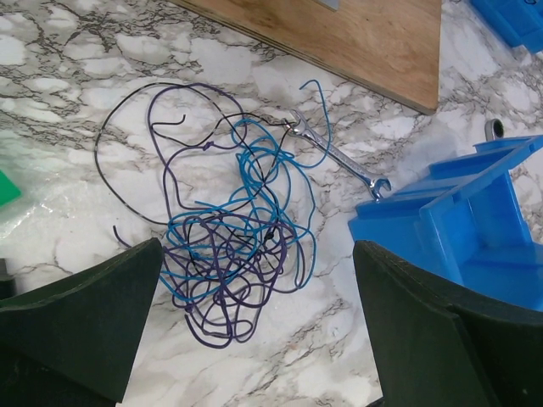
How far from the camera would you say the spot at pixel (447, 377) is?
Answer:
Approximately 2.9 in
Of the spot at pixel (511, 44) and the spot at pixel (294, 155), which one is farther from the camera?
Answer:
The spot at pixel (511, 44)
Using depth, how far is the spot at pixel (2, 228) from the spot at pixel (477, 302)?
Answer:
Approximately 10.3 in
Which is the more faraway one, the spot at pixel (2, 228) or the spot at pixel (193, 188)?
Answer:
The spot at pixel (193, 188)
Distance of the spot at pixel (109, 322) from camera < 8.1 in?
Answer:
Yes
How much is the distance from the spot at pixel (193, 188) to the spot at pixel (447, 377)?
Answer:
Approximately 9.2 in
Estimate the real-world distance between the spot at pixel (511, 44) and the spot at pixel (109, 322).
Answer:
Approximately 26.9 in
